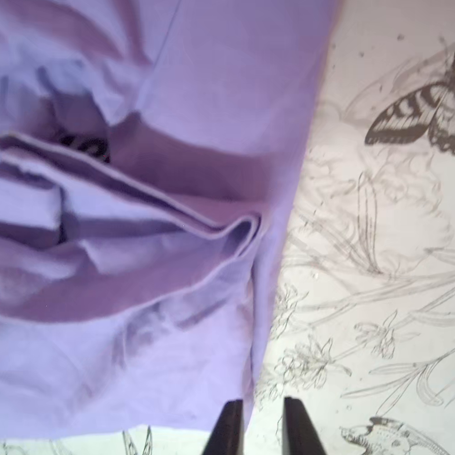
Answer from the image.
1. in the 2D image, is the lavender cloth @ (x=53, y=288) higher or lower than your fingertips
higher
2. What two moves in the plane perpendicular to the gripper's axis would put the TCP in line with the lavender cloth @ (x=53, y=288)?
97 millimeters to the left / 9 millimeters up
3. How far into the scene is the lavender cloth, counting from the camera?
140 millimeters
